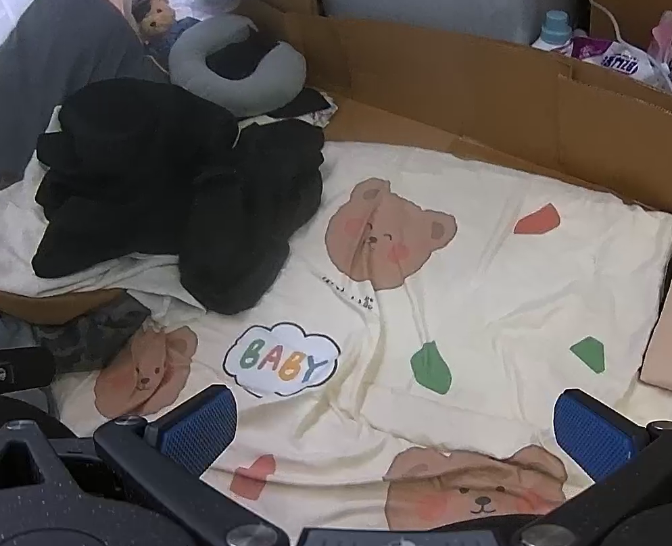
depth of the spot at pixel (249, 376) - 27.4 in
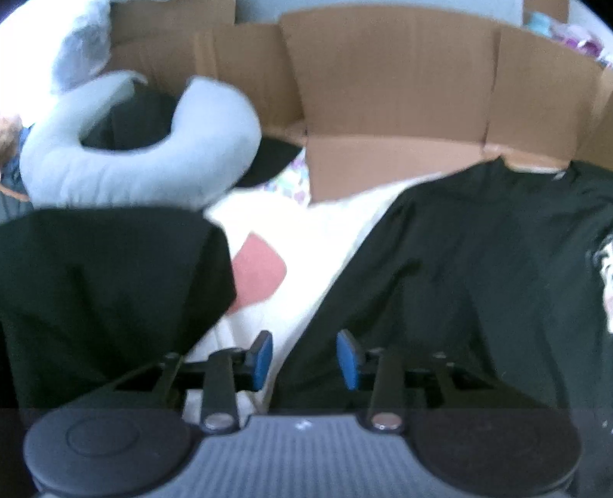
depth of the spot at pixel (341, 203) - 13.0 in
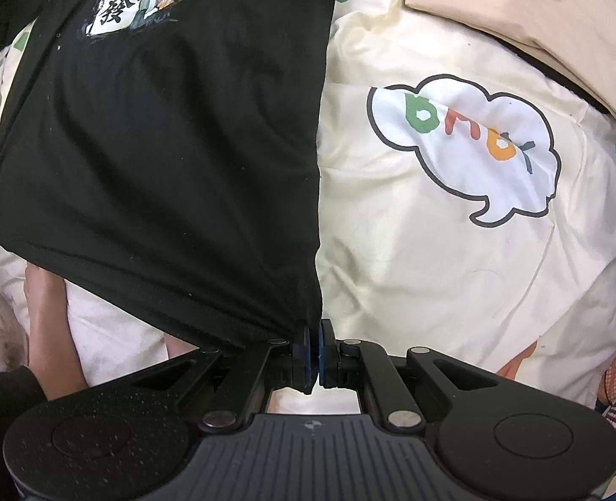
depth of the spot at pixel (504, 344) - 8.2 in
